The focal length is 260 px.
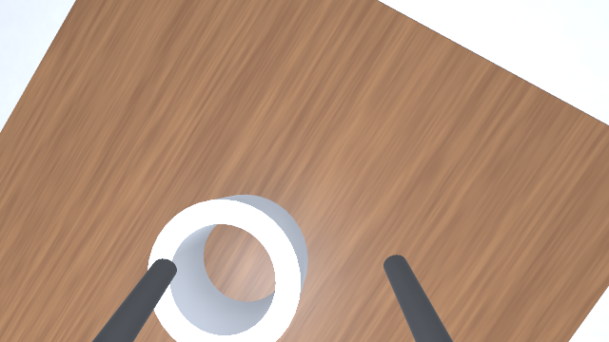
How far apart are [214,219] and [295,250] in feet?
0.195

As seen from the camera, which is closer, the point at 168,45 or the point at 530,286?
the point at 530,286

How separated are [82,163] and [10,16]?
1.586 m

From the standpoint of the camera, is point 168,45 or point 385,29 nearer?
point 385,29

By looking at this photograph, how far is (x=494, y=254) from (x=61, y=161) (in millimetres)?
389

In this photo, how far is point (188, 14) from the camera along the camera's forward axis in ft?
0.774

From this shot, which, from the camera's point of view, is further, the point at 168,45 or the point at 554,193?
the point at 168,45

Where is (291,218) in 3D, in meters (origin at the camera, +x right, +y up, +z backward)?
(-0.011, -0.040, -0.216)

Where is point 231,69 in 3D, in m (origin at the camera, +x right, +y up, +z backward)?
(-0.064, 0.090, -0.230)

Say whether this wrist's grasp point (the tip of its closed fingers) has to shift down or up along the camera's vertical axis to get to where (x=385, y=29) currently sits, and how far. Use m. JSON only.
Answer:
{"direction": "up", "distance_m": 0.160}

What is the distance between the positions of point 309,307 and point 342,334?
0.034 metres

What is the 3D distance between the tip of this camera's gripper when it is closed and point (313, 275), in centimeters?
11.2

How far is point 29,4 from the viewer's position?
1.152m

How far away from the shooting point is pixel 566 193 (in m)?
0.198

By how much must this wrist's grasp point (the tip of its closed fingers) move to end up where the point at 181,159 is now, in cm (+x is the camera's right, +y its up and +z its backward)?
(-10.0, 5.4, -11.6)

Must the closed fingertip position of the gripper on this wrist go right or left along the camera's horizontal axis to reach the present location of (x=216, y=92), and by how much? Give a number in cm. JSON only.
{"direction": "left", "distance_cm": 6.7}

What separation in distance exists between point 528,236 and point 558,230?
0.070ft

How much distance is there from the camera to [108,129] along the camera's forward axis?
24.3cm

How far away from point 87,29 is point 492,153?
0.376 metres

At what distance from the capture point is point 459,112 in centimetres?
20.8

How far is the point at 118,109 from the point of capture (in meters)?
0.242

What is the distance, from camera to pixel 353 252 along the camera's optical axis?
0.707 ft

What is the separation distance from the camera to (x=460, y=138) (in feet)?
0.682

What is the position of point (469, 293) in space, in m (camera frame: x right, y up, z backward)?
(0.130, -0.096, -0.205)

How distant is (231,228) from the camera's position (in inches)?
8.97
